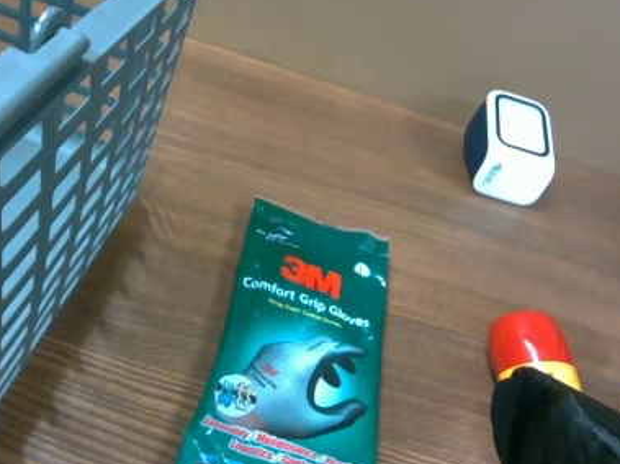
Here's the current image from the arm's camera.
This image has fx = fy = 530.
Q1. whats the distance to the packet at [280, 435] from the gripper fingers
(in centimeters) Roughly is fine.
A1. 29

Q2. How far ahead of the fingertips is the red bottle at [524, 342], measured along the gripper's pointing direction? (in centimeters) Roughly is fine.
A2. 27

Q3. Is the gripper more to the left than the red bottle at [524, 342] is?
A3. Yes.

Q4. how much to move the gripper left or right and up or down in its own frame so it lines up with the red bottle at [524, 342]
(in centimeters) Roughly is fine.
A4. 22 right, then 22 down

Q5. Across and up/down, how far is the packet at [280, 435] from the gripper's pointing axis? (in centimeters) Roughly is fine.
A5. 2 right, then 22 down

